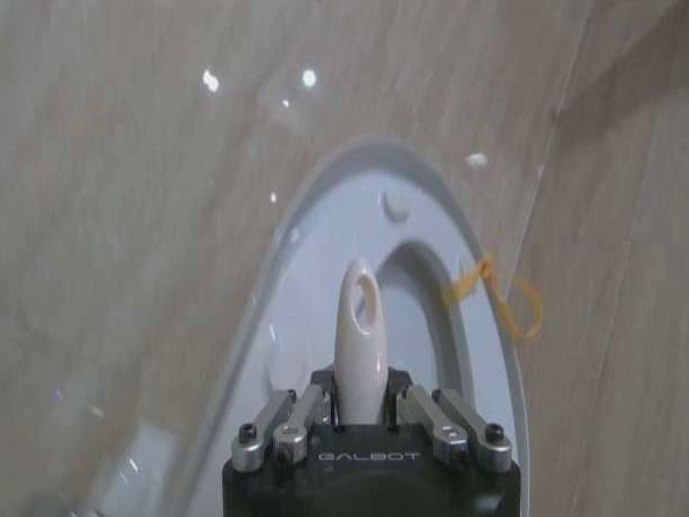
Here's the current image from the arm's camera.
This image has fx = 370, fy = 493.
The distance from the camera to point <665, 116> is 85 centimeters.
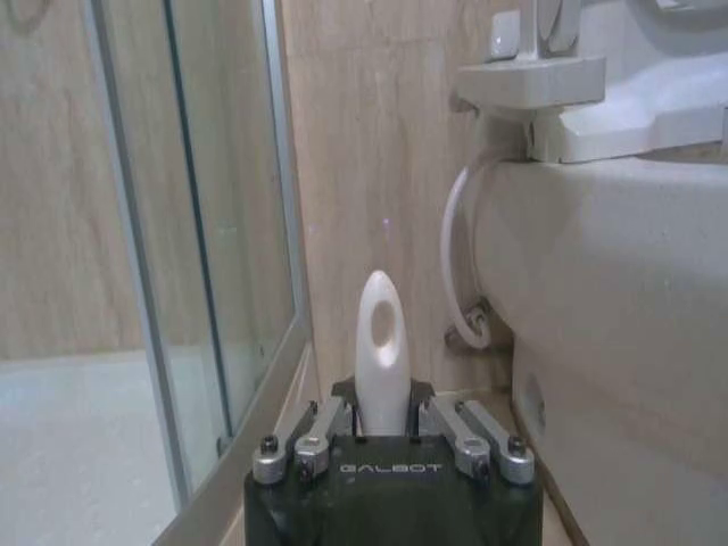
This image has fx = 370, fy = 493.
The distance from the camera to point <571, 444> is 54 centimeters.
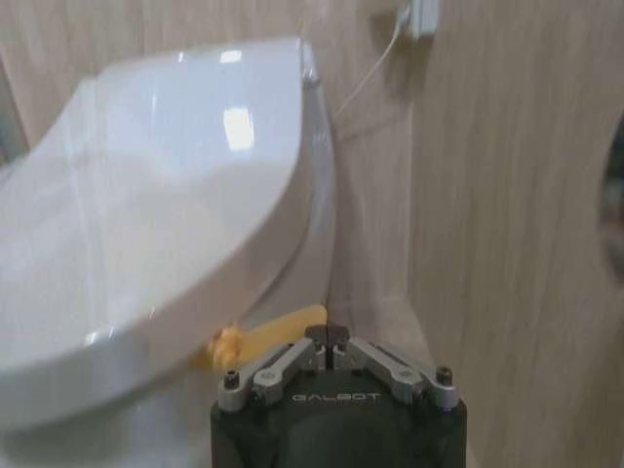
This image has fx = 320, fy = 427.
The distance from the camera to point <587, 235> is 35 centimeters.
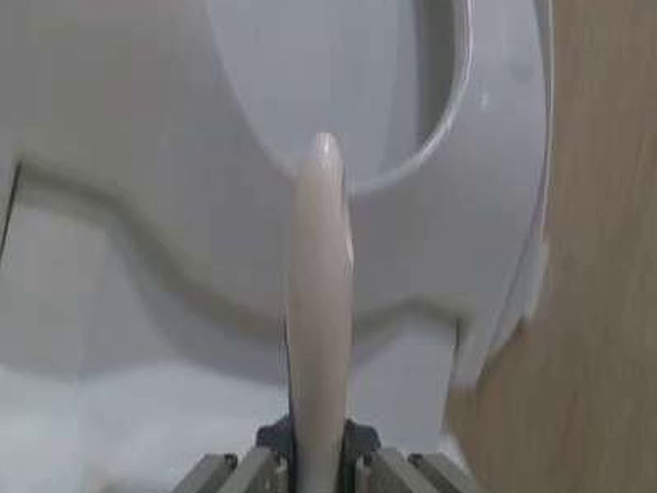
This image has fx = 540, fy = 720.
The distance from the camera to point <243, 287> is 31 centimeters.
